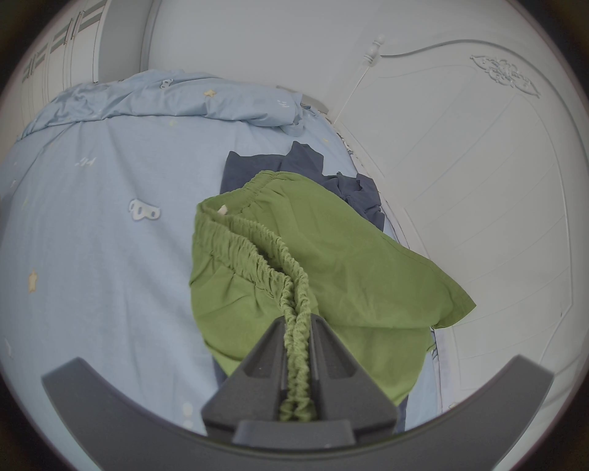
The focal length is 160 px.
Looking at the spot at pixel (174, 284) and the spot at pixel (242, 94), what sits nearer the lens is the spot at pixel (174, 284).
The spot at pixel (431, 185) lies at roughly 31.5 centimeters from the camera.
From where the picture was taken, the spot at pixel (233, 306) is about 12.1 centimeters away.
The distance between the lens and the spot at pixel (198, 124) is 31.1 centimeters.
The camera depth at the spot at pixel (385, 325) is 17.5 centimeters.
